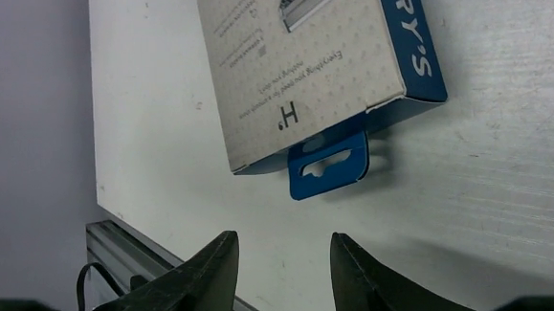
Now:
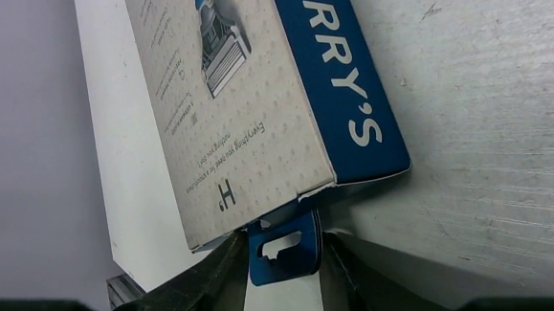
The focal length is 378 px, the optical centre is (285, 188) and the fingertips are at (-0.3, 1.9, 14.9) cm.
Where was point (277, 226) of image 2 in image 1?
[324, 148]
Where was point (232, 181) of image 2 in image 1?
[298, 102]
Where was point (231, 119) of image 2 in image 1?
[306, 49]
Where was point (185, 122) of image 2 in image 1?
[250, 54]
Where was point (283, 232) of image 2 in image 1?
[331, 151]
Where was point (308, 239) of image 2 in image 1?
[358, 153]
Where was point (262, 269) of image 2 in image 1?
[304, 185]
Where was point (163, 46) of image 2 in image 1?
out of view
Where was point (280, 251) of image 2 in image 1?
[327, 167]
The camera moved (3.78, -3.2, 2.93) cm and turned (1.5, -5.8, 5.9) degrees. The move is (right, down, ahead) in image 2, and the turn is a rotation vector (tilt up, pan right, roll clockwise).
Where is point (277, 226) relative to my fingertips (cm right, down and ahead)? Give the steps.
Same point in image 1: (324, 148)
Lens distortion: small
With the camera's turn undone = (324, 148) rotated by (-1.5, 5.8, -5.9) degrees = (359, 152)
Shift in x = 359 - 277 = 82 px
Pixels from centre = 359 - 285 = 74 px
Depth = (focal length × move right - pixels from centre × move ahead) / shift = (378 × 3.78 - 74 × 2.93) / 82 = (1428.84 - 216.82) / 82 = 1212.02 / 82 = 14.8 cm
Right of the camera = (x - centre x) × depth / focal length = (277 - 285) × 14.8 / 378 = -0.3 cm
Down from the camera = (y - centre y) × depth / focal length = (226 - 188) × 14.8 / 378 = 1.5 cm
From the fingertips = (right, down, depth) - fingertips = (-0.3, 1.5, 14.8) - (-0.3, 1.9, 14.9) = (0.0, -0.4, -0.1) cm
Would the fingertips close on that exact spot? yes
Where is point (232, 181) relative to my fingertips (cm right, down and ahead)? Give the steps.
Same point in image 1: (298, 102)
Lens distortion: small
With the camera's turn undone = (298, 102) rotated by (-1.5, 5.8, -5.9) degrees = (328, 109)
Shift in x = 328 - 232 = 96 px
Pixels from centre = 328 - 285 = 43 px
Depth = (focal length × move right - pixels from centre × move ahead) / shift = (378 × 3.78 - 43 × 2.93) / 96 = (1428.84 - 125.99) / 96 = 1302.85 / 96 = 13.6 cm
Right of the camera = (x - centre x) × depth / focal length = (232 - 285) × 13.6 / 378 = -1.9 cm
Down from the camera = (y - centre y) × depth / focal length = (181 - 188) × 13.6 / 378 = -0.3 cm
From the fingertips = (right, down, depth) - fingertips = (-1.9, -0.3, 13.6) - (-0.3, 1.9, 14.9) = (-1.6, -2.2, -1.3) cm
Would the fingertips close on that exact spot? no
